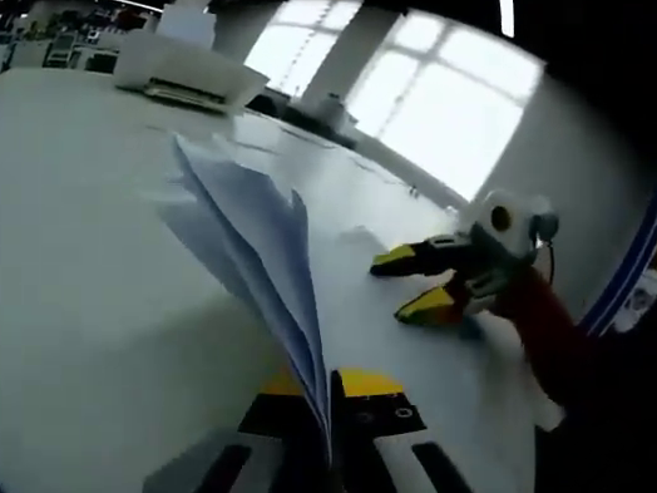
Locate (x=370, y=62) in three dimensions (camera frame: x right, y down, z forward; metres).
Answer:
(0.483, -2.091, 2.454)

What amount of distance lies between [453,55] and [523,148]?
3.967ft

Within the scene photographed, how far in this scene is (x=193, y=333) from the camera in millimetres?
106

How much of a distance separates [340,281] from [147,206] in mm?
162

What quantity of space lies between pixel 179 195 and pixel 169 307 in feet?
0.39

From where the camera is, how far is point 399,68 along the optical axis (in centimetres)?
232.2

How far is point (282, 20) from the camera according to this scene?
10.133 ft

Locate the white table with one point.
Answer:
[40, 245]

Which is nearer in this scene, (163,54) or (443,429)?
(443,429)

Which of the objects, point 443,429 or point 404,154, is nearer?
point 443,429

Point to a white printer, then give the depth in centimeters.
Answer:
(182, 69), 47.2 centimeters

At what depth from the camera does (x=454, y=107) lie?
82.63 inches

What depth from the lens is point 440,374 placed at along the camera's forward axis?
0.570 ft

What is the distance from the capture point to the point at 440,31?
2006 mm

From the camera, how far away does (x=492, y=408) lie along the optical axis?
16.2cm

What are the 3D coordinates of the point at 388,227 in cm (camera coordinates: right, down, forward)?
(10.3, -3.2, 44.9)

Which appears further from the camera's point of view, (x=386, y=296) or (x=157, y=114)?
(x=157, y=114)

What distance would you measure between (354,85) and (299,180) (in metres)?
2.79

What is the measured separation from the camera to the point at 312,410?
2.97 inches
